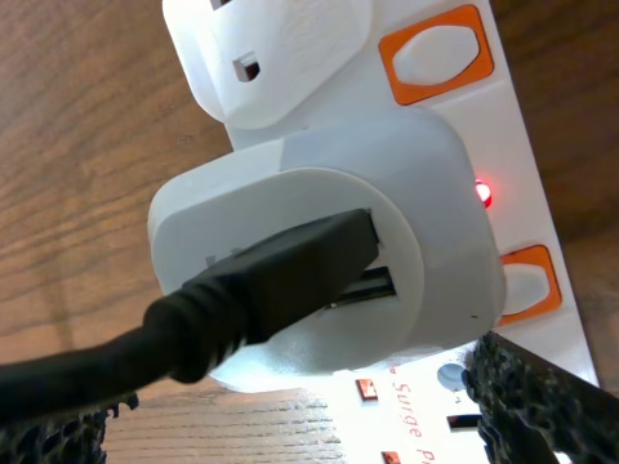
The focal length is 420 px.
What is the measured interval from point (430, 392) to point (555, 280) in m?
0.04

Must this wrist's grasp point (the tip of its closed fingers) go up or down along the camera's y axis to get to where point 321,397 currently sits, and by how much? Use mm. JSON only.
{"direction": "down", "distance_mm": 26}

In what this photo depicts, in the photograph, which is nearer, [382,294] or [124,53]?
[382,294]

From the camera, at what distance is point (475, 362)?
92 mm

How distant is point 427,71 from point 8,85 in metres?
0.17

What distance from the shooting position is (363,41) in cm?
9.1

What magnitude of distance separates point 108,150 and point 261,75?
0.292 ft

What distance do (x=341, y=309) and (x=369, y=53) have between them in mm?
56

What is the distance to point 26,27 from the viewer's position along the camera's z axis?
0.15m

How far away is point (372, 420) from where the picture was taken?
0.12 m

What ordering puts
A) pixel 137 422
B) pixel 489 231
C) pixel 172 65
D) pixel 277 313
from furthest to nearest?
pixel 137 422 > pixel 172 65 > pixel 489 231 > pixel 277 313

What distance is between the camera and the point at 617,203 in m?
0.11

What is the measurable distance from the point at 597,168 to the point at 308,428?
0.413 ft

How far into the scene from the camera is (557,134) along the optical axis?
0.11 meters

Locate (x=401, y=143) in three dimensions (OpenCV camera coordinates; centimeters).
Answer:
(1.5, -1.4, 7.0)

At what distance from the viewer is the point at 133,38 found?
14.2 centimetres

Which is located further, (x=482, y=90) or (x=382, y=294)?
(x=482, y=90)

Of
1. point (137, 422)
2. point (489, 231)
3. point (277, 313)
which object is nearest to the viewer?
point (277, 313)

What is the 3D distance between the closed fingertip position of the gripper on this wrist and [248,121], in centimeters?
6.3

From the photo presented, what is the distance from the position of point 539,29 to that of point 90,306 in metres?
0.19

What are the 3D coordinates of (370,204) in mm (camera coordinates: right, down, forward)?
(9, -4, 67)

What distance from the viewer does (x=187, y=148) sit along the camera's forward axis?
5.77 inches

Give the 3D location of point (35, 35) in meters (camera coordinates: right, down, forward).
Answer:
(-0.108, -0.078, 0.155)

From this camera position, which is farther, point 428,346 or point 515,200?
point 515,200

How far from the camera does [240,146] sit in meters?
0.11

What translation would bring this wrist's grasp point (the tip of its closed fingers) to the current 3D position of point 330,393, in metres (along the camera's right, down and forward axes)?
(0.014, 0.012, 0.027)

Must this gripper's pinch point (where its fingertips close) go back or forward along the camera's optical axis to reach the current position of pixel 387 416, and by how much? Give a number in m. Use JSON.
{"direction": "forward", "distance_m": 0.023}
